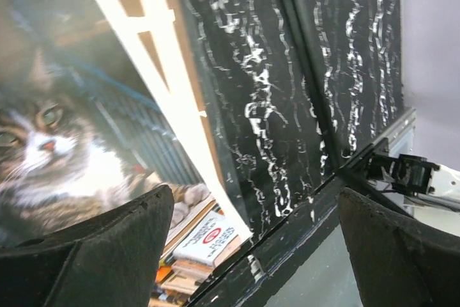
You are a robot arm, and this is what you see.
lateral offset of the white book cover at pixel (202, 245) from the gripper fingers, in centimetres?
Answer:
About 7.2 centimetres to the left.
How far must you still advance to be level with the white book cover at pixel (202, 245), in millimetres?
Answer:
Looks like 61 millimetres.
